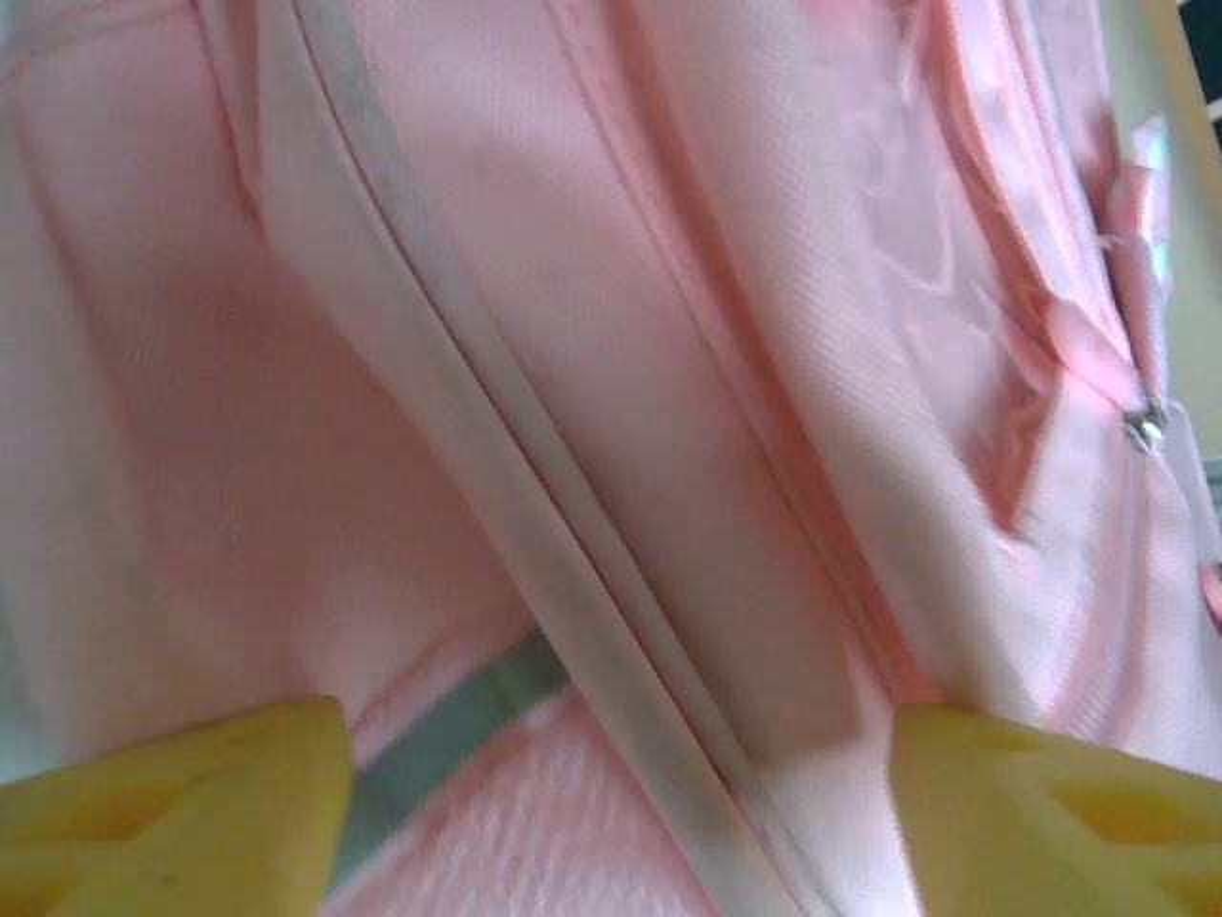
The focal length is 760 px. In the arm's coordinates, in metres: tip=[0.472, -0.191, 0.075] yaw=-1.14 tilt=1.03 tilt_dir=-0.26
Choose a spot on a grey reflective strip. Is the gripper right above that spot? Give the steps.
Grey reflective strip: at (520, 679)
Where the gripper would land: (618, 738)
Offset right in the image ≈ -0.008 m
Offset up in the image ≈ 0.007 m
Image right, in the arm's axes = (cos(yaw), sin(yaw)) = (cos(-1.14), sin(-1.14)) = (0.418, -0.909)
Image up, in the arm's axes = (-sin(yaw), cos(yaw)) = (0.909, 0.418)
Move = offset right · image right + offset up · image up = -0.008 · (0.418, -0.909) + 0.007 · (0.909, 0.418) = (0.003, 0.010) m
Target = tip + move = (0.472, -0.191) + (0.003, 0.010) = (0.475, -0.181) m
Length of the move = √(0.003² + 0.010²) = 0.010 m
Lined up (within 0.02 m)? 0.010 < 0.02, so yes
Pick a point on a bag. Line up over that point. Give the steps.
Bag: at (707, 342)
Where the gripper would land: (618, 738)
Offset right in the image ≈ 0.002 m
Offset up in the image ≈ 0.049 m
Image right, in the arm's axes = (cos(yaw), sin(yaw)) = (cos(-1.14), sin(-1.14)) = (0.418, -0.909)
Image up, in the arm's axes = (-sin(yaw), cos(yaw)) = (0.909, 0.418)
Move = offset right · image right + offset up · image up = 0.002 · (0.418, -0.909) + 0.049 · (0.909, 0.418) = (0.045, 0.019) m
Target = tip + move = (0.472, -0.191) + (0.045, 0.019) = (0.517, -0.172) m
Length of the move = √(0.045² + 0.019²) = 0.049 m
Lined up already (within 0.02 m)? 0.049 ≥ 0.02, so no
